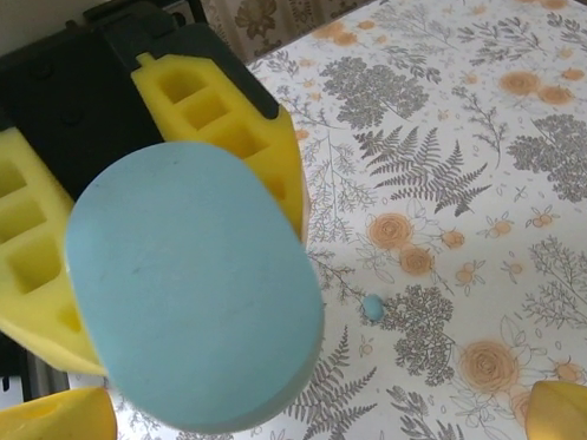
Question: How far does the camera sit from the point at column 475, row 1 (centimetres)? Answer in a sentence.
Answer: The depth of the point at column 475, row 1 is 61 cm.

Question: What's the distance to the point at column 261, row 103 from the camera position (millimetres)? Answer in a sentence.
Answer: From the lens, the point at column 261, row 103 is about 117 mm away.

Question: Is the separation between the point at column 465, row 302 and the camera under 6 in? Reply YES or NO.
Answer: NO.

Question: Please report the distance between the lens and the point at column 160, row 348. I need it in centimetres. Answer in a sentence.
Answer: Relative to the camera, the point at column 160, row 348 sits at a depth of 8 cm.

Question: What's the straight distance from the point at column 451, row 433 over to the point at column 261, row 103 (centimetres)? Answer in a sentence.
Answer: The distance separating the point at column 451, row 433 and the point at column 261, row 103 is roughly 29 cm.

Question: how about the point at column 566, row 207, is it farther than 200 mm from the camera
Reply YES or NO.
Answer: YES.

